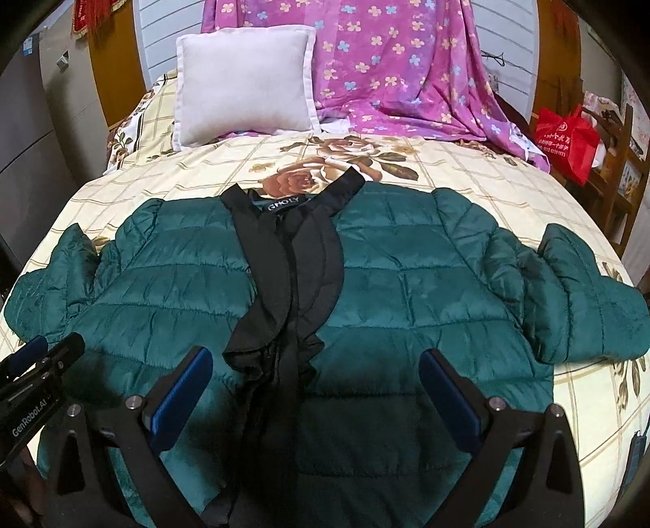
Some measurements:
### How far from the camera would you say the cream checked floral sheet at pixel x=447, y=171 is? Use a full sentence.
The photo places the cream checked floral sheet at pixel x=447, y=171 at a depth of 36.6 cm.

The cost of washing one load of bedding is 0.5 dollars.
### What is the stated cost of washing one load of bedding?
The stated cost is 0.5 dollars.

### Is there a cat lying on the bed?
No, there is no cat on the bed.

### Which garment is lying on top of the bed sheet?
A green quilted jacket

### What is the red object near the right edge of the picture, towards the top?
A red bag

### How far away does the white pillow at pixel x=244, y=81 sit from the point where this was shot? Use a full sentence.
The photo places the white pillow at pixel x=244, y=81 at a depth of 48.0 cm.

